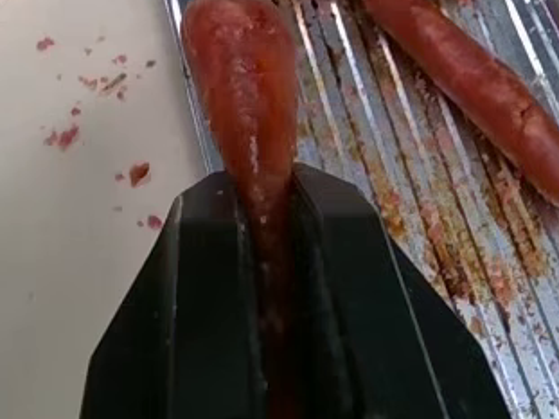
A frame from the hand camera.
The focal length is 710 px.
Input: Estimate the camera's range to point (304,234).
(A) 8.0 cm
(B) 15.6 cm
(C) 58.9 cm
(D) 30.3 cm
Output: A
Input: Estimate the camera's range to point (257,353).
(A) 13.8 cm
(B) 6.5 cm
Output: B
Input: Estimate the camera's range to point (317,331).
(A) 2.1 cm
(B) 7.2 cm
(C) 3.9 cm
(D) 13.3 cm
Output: B
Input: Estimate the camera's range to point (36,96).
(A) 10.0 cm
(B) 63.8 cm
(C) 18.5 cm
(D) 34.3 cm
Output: C
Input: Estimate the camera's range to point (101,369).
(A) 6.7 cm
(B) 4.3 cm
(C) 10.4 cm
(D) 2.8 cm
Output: A
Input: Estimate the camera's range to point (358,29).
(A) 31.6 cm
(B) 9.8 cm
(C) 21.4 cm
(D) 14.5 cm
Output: C
